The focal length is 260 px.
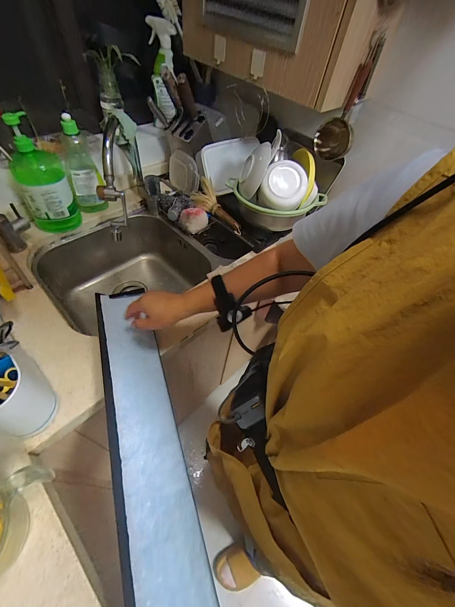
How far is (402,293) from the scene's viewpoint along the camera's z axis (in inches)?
7.54

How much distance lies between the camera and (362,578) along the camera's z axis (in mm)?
204

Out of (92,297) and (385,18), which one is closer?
(385,18)

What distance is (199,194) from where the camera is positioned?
0.82m

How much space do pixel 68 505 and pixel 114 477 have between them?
0.36 metres

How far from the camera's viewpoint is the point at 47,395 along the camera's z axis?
1.479ft

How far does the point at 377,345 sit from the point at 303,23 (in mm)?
720

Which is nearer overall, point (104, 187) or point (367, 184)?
point (367, 184)

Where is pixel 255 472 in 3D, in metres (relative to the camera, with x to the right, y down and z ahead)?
(0.039, 0.237, 0.365)

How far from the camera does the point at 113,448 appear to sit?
417mm

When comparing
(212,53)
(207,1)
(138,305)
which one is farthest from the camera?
(212,53)

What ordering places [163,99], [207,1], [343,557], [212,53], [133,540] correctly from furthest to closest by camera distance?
[163,99]
[212,53]
[207,1]
[133,540]
[343,557]

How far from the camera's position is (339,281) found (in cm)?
23.8

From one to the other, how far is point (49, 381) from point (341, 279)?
1.713 ft

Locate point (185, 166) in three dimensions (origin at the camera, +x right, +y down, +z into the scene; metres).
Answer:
(-0.132, -0.431, 0.820)

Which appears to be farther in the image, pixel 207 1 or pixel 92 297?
pixel 92 297

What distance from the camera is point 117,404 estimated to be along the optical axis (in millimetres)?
464

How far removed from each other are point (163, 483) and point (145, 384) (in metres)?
0.17

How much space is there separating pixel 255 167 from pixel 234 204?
7.55 inches

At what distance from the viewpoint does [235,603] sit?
3.035 ft

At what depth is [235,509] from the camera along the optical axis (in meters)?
0.46

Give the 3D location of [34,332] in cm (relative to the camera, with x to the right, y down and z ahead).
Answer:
(-40.8, 6.1, 55.0)

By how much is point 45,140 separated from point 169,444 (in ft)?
2.68
